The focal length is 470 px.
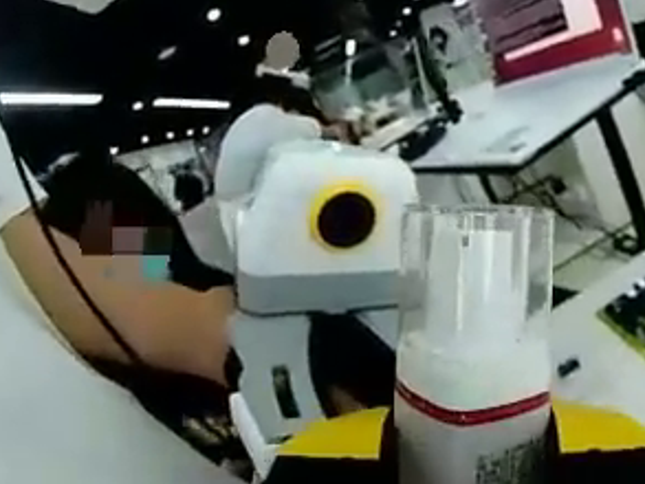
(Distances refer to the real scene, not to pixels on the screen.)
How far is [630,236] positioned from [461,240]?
2055 millimetres

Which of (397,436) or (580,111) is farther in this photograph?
(580,111)

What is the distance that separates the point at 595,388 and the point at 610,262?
5.398 feet

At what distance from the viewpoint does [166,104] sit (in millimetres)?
5145

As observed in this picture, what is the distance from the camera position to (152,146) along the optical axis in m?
5.299

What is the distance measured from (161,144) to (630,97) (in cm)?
494.1

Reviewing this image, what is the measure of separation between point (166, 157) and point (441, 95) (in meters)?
4.525

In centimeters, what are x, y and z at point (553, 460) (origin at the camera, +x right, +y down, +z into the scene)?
(4.4, 4.7, 8.1)

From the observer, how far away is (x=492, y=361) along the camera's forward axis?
3.30 inches

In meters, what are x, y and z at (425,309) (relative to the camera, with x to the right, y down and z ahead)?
(0.020, 0.013, 0.090)

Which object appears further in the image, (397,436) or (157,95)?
(157,95)

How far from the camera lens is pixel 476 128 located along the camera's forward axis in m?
0.641

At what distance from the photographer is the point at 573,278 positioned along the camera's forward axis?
173.7 centimetres

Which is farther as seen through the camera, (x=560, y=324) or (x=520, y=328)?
(x=560, y=324)

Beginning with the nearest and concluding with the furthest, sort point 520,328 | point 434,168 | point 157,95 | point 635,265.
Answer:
point 520,328 → point 635,265 → point 434,168 → point 157,95

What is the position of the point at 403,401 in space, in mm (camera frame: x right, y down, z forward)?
(16, 35, 98)

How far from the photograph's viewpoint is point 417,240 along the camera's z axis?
91 mm

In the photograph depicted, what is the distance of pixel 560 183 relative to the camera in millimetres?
2008

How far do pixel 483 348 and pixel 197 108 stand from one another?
544.1 cm

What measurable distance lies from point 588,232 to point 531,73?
5.276 ft

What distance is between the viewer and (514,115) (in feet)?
1.875

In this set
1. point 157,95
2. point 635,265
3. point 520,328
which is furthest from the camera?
point 157,95

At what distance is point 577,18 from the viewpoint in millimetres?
509
